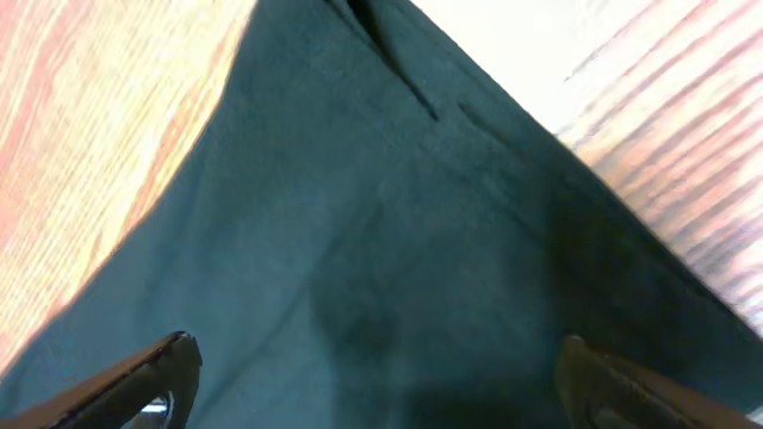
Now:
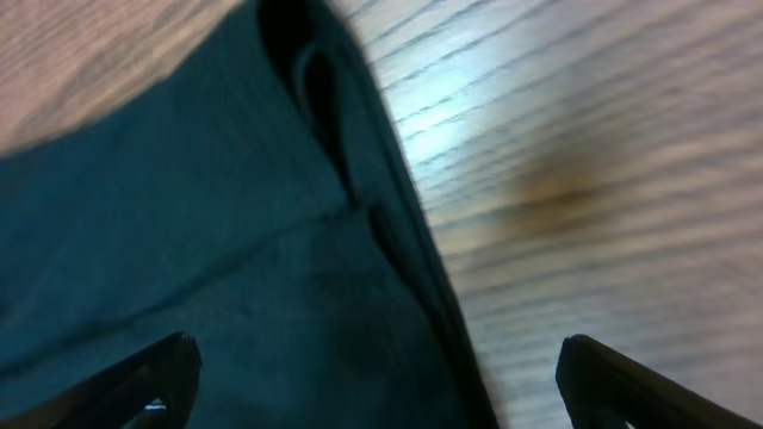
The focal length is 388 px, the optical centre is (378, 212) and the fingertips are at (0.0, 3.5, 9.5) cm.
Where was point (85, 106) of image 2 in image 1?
[170, 171]
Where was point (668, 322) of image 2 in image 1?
out of view
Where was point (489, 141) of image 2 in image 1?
out of view
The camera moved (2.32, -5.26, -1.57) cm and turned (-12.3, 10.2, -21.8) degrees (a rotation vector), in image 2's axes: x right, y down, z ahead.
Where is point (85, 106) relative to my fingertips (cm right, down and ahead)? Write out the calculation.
In image 1: (170, 171)
Lens distortion: small
Without the rotation = (170, 171) rotated by (12.3, -10.2, 21.8) degrees = (107, -32)
Shift in y = -32 − 106 = -138 px
Pixels from centre = -32 − 212 = -244 px
Depth = (focal length × move down − pixels from centre × move ahead) / shift = (388 × (-5.26) − (-244) × (-1.57)) / (-138) = (-2040.88 − 383.08) / (-138) = -2423.96 / (-138) = 17.6 cm
Right of the camera ≈ -13.5 cm
Down from the camera ≈ -4.9 cm
From the fingertips = (right, down, depth) − fingertips = (-13.5, -4.9, 17.6) − (0.0, 3.5, 9.5) = (-13.5, -8.4, 8.1) cm
Between the fingers? no
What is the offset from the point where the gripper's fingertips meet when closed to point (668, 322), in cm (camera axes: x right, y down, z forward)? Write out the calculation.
In image 1: out of view, so can't triangulate
Estimated depth ≈ 13.1 cm
Right of the camera = (x − centre x) × depth / focal length = (668 − 378) × 13.1 / 388 = 9.8 cm
Down from the camera = (y − centre y) × depth / focal length = (322 − 212) × 13.1 / 388 = 3.7 cm
From the fingertips = (right, down, depth) − fingertips = (9.8, 3.7, 13.1) − (0.0, 3.5, 9.5) = (9.8, 0.2, 3.6) cm
Between the fingers? no
